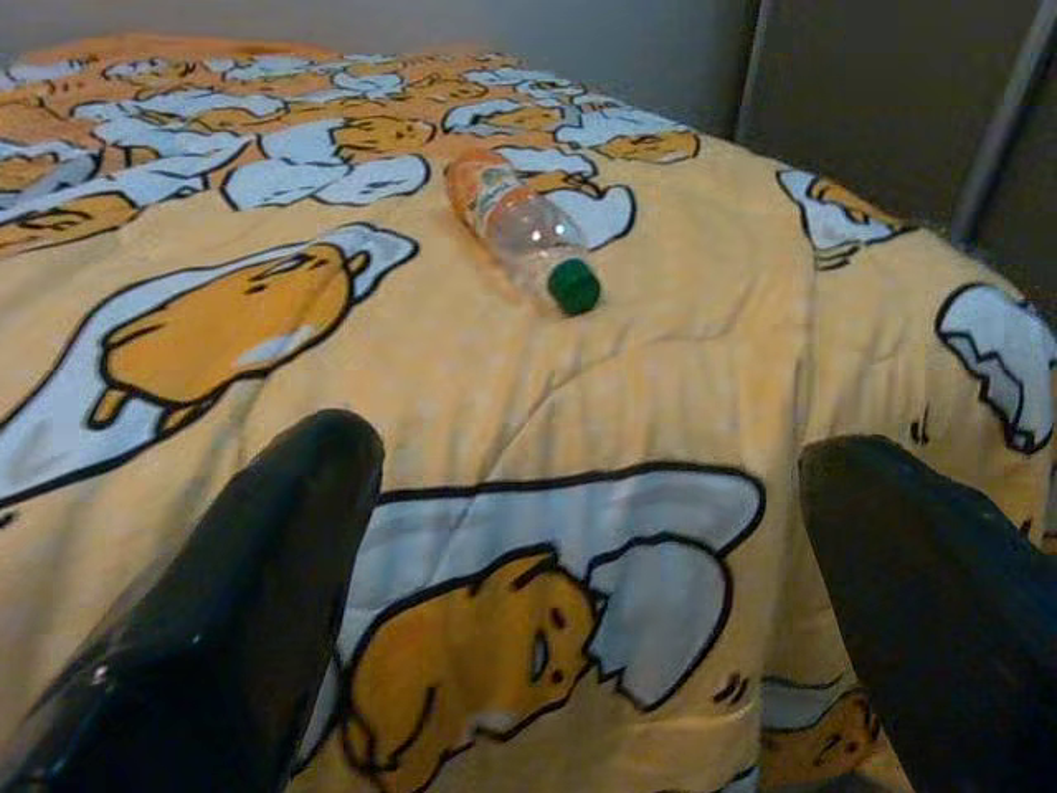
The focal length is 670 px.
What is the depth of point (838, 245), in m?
0.467
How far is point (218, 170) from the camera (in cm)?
59.3
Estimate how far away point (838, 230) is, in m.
0.488
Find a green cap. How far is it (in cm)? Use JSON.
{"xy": [572, 288], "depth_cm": 38.7}
